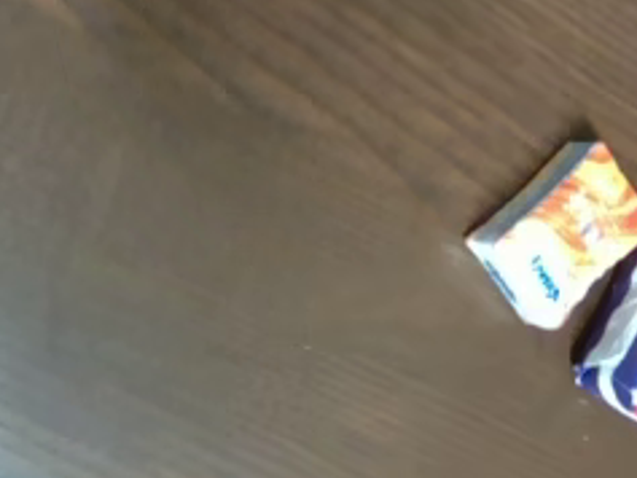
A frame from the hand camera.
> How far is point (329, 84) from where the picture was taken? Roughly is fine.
39 centimetres
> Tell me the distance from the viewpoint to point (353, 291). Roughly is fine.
40 centimetres
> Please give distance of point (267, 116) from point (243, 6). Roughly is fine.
5 centimetres
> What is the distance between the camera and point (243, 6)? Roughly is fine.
38 centimetres
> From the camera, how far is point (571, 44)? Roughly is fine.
43 centimetres
